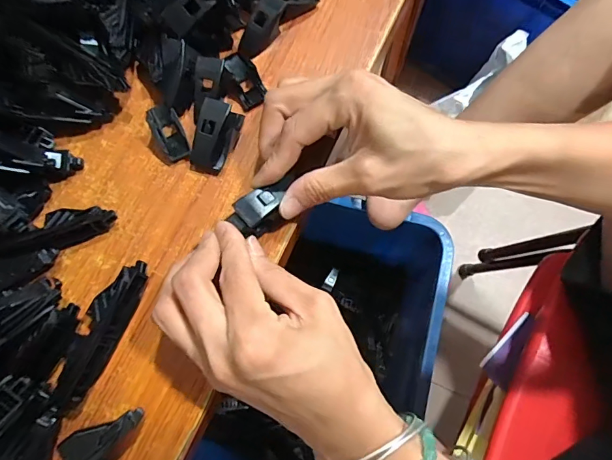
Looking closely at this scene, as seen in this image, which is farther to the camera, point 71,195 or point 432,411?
point 432,411

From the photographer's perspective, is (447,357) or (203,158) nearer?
(203,158)

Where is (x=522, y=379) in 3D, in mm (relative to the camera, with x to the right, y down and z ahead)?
(217, 149, 422)

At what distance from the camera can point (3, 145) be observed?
0.761ft

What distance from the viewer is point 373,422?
0.656ft

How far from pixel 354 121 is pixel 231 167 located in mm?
93

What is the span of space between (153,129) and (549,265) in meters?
0.48

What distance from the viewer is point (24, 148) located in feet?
0.80

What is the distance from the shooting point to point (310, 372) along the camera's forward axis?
0.19 meters

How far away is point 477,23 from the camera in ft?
2.49

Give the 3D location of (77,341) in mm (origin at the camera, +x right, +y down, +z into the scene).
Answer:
(-127, 62, 235)

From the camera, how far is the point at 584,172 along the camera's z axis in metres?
0.24

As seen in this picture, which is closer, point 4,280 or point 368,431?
point 368,431

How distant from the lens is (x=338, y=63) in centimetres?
28.7

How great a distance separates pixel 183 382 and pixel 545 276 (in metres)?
0.47

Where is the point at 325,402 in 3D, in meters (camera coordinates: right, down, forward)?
(0.009, 0.078, 0.191)

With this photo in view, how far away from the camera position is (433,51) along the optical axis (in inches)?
33.74

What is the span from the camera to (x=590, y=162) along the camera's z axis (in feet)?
0.76

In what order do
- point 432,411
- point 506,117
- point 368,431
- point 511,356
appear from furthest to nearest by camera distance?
point 432,411 > point 511,356 > point 506,117 > point 368,431

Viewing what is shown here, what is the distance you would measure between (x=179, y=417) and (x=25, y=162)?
167mm

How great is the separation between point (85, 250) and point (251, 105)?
13.7 centimetres

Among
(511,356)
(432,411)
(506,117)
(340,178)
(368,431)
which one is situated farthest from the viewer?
(432,411)

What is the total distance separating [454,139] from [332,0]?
0.16 meters
